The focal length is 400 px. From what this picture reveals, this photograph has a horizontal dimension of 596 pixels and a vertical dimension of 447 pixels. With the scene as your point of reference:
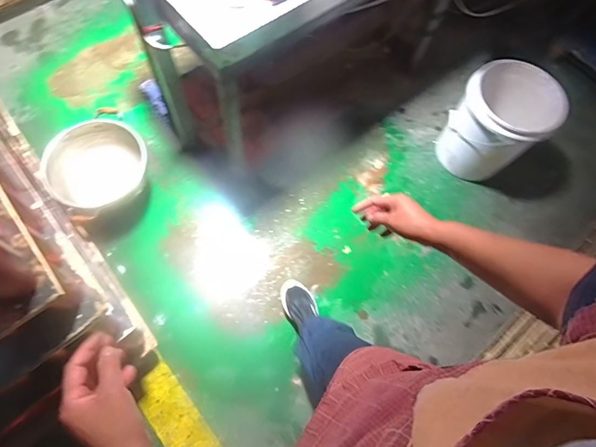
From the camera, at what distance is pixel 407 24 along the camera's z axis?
1.75 meters

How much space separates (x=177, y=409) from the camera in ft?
4.05

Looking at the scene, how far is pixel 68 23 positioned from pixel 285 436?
6.355ft

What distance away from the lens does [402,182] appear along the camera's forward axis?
1.60m

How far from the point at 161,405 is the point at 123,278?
0.45 m

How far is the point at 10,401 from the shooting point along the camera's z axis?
3.440ft

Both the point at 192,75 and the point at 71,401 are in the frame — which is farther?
the point at 192,75

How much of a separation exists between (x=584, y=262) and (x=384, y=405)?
0.26 metres

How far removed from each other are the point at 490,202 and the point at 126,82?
158.6cm

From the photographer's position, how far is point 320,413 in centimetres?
55.2

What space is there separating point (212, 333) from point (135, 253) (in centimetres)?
40.8

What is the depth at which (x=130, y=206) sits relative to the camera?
1.46 meters

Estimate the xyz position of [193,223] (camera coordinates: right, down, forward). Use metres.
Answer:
(-0.395, 0.001, 1.468)

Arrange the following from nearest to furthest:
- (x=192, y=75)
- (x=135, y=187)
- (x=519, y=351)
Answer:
(x=519, y=351), (x=192, y=75), (x=135, y=187)

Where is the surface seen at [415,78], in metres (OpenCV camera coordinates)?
(0.526, -0.658, 1.798)

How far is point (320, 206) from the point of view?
1.51 meters

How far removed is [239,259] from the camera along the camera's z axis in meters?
1.43

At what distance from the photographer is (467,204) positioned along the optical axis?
1.57 m

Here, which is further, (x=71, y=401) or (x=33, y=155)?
(x=33, y=155)

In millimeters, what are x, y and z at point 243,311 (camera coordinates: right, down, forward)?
(-188, 301, 1356)

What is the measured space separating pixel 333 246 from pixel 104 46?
1.30 meters

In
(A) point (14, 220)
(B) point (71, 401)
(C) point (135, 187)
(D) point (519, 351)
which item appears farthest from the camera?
(C) point (135, 187)
